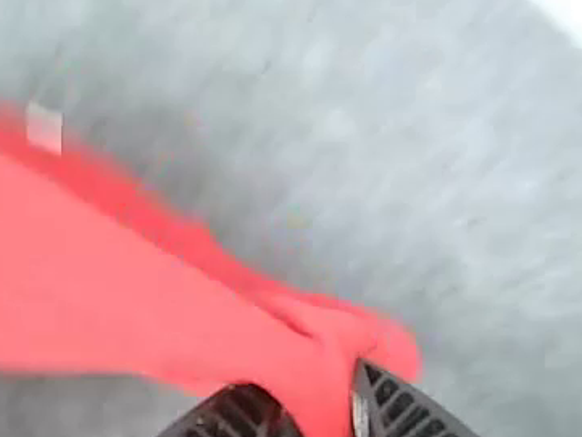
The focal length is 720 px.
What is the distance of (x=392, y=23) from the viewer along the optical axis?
0.416m

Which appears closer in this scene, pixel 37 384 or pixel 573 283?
pixel 37 384

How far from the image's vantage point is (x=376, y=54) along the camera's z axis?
40.8 cm

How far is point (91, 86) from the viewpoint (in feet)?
1.217

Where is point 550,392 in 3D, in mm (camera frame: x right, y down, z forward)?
(135, 91, 364)

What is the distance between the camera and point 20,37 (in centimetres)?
37.2

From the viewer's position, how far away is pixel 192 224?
359mm

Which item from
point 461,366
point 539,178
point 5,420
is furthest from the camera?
point 539,178

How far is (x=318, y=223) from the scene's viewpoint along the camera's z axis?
371 mm

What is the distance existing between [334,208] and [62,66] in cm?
14.7

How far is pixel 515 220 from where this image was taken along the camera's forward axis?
1.287ft

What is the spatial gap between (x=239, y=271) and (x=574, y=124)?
221mm

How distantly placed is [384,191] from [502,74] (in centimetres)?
10.9

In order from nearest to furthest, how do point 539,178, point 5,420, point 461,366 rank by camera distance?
1. point 5,420
2. point 461,366
3. point 539,178

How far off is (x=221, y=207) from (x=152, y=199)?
3.2cm

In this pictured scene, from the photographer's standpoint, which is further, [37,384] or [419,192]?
[419,192]

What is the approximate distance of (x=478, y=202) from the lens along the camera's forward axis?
39.2 cm

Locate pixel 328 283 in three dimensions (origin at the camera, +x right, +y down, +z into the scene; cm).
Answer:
(1.8, 3.2, 36.2)

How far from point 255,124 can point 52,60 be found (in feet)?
0.327

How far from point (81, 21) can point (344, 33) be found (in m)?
0.134

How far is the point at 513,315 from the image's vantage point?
0.375 metres

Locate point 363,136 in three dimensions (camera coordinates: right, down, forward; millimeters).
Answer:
(39, -44, 390)
